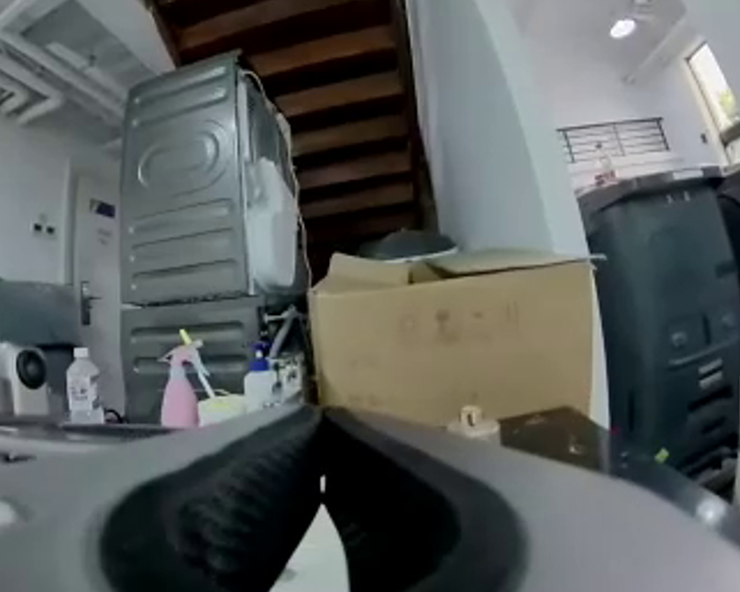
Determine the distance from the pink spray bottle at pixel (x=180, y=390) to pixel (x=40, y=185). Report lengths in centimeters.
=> 235.3 cm
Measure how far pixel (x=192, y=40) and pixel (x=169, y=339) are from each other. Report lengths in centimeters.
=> 156.8 cm
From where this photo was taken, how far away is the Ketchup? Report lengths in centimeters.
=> Not in frame
